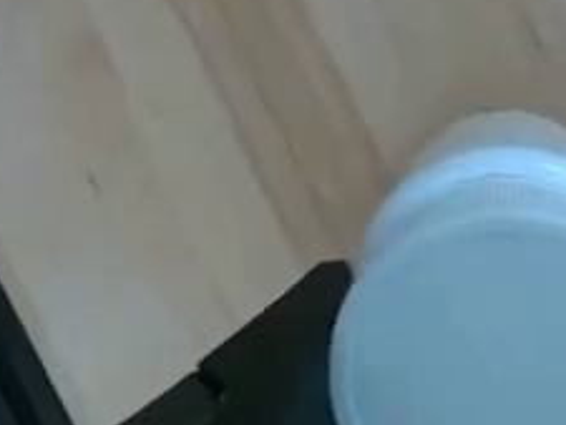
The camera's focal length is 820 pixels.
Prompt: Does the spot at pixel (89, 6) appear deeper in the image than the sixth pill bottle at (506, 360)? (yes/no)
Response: yes

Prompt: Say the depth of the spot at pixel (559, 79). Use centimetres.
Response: I'd say 13.8 centimetres.

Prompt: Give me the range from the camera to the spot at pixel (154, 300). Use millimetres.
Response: I'd estimate 186 millimetres.

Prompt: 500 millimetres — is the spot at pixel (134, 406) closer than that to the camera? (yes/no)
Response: yes

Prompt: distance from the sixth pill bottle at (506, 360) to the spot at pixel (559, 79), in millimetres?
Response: 75 millimetres or so.

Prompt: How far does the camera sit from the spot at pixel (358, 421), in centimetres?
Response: 8.5 centimetres from the camera.

